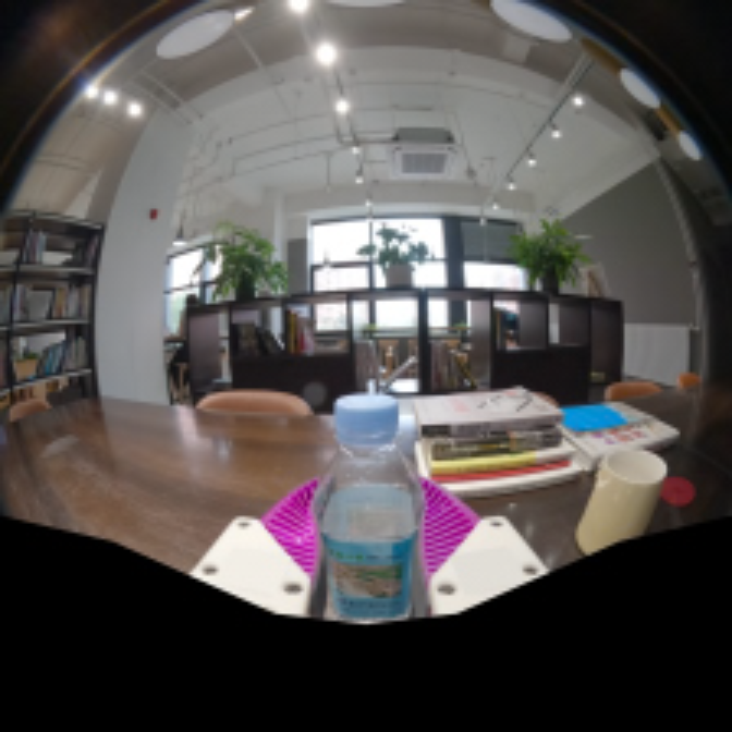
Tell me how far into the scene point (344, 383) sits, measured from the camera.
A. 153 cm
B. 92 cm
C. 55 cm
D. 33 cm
A.
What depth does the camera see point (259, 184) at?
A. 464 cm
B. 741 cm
A.
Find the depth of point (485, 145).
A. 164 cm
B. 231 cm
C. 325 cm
C.
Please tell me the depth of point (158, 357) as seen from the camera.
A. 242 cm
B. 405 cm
A.
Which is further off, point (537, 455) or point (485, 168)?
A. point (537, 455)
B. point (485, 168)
B.
